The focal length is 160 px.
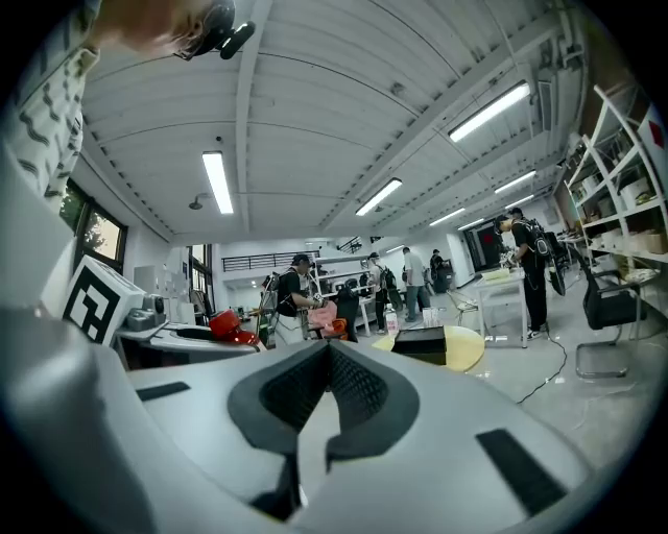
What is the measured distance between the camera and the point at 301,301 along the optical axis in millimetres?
1583

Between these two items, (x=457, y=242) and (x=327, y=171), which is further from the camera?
(x=457, y=242)

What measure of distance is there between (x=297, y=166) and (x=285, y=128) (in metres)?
0.64

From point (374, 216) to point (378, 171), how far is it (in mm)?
2103

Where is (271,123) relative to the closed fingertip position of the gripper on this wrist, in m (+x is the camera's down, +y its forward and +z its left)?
(-1.571, 1.187, 0.652)

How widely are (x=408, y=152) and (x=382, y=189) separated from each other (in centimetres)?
72.2

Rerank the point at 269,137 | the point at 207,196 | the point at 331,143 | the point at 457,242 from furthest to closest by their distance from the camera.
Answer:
the point at 457,242
the point at 207,196
the point at 331,143
the point at 269,137

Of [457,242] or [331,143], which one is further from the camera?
[457,242]

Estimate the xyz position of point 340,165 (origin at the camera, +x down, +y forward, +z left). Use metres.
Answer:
(-1.517, 2.170, -0.114)

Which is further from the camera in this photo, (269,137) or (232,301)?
(232,301)

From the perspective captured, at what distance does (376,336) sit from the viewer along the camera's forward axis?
2.89 meters

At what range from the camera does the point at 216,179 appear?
1.42 meters

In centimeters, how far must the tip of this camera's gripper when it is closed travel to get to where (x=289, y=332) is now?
166.4

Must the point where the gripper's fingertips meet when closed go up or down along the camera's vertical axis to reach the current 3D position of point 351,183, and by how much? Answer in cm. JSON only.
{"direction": "up", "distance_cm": 152.9}

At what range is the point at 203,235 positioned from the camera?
2.98 m

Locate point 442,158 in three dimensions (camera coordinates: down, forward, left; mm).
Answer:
(-1888, 2143, -1919)

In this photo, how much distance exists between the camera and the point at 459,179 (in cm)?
255.1

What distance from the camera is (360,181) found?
2.58 m

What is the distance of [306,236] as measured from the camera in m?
4.12

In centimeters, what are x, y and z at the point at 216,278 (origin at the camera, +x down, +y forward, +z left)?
(69.1, 658.8, 562.6)

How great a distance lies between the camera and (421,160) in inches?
86.51

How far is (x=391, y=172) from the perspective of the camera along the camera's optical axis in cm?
245.1

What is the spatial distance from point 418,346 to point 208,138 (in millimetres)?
2567

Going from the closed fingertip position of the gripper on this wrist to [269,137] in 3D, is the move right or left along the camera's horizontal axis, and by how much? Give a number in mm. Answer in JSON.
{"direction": "left", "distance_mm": 726}

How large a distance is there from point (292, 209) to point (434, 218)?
4729 mm

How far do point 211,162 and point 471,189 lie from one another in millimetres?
5408

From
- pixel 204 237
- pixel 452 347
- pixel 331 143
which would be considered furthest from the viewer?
pixel 204 237
